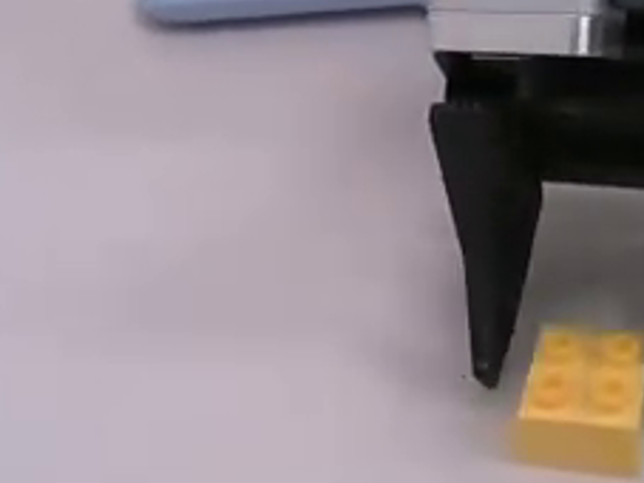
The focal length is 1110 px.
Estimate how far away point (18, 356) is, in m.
0.35
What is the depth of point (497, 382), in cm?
32.6
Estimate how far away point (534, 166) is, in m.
0.33
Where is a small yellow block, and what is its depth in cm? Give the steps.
Pixel: (588, 376)
Endpoints: (575, 469), (584, 332)
Span in pixels = sqrt((584 - 575)^2 + (469 - 332)^2) = 137 px
Real span: about 3.7 cm
Distance from the camera = focal length * real span / span in pixels = 1110 * 3.7 / 137 = 30.0 cm
